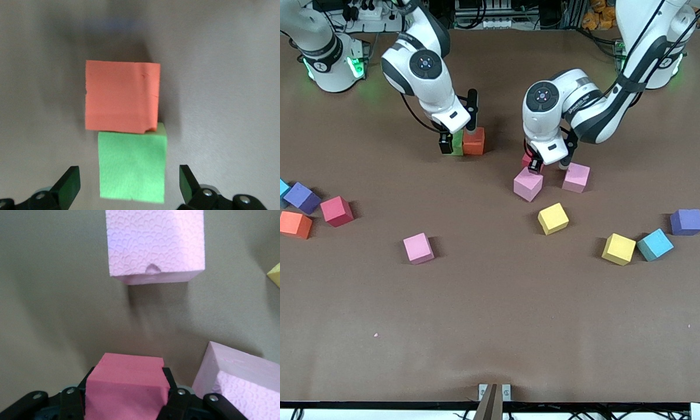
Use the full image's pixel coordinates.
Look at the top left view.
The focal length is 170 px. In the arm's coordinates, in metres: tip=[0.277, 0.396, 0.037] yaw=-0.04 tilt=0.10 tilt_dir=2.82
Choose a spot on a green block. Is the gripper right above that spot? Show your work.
Green block: at (132, 166)
Where the gripper would land: (129, 167)
Offset right in the image ≈ 0.005 m
Offset up in the image ≈ 0.008 m
Image right, in the arm's axes = (cos(yaw), sin(yaw)) = (cos(-0.04), sin(-0.04)) = (0.999, -0.040)
Image up, in the arm's axes = (-sin(yaw), cos(yaw)) = (0.040, 0.999)
Move = offset right · image right + offset up · image up = 0.005 · (0.999, -0.040) + 0.008 · (0.040, 0.999) = (0.005, 0.008) m
Goal = tip + move = (0.277, 0.396) + (0.005, 0.008) = (0.282, 0.404) m
Distance to move = √(0.005² + 0.008²) = 0.009 m
Lined up (within 0.02 m)? 0.009 < 0.02, so yes
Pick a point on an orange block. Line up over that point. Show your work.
Orange block: at (121, 96)
Where the gripper would land: (129, 167)
Offset right in the image ≈ -0.003 m
Offset up in the image ≈ 0.069 m
Image right, in the arm's axes = (cos(yaw), sin(yaw)) = (cos(-0.04), sin(-0.04)) = (0.999, -0.040)
Image up, in the arm's axes = (-sin(yaw), cos(yaw)) = (0.040, 0.999)
Move = offset right · image right + offset up · image up = -0.003 · (0.999, -0.040) + 0.069 · (0.040, 0.999) = (0.000, 0.069) m
Goal = tip + move = (0.277, 0.396) + (0.000, 0.069) = (0.277, 0.465) m
Distance to move = √(0.000² + 0.069²) = 0.069 m
Lined up to begin with (within 0.02 m)? 0.069 ≥ 0.02, so no
